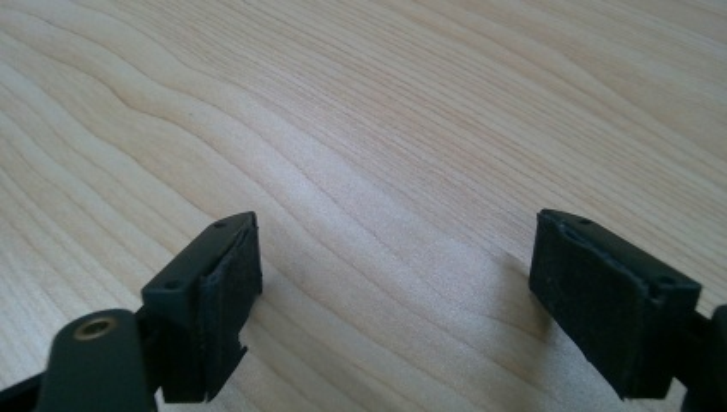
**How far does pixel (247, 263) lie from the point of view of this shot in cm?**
8.1

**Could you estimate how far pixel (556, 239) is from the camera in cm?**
7.9

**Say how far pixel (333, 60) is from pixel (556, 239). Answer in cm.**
11.0

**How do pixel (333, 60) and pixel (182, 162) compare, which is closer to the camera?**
pixel (182, 162)

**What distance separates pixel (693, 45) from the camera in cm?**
15.4

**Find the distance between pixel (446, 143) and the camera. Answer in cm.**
12.9

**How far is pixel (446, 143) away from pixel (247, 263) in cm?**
8.0

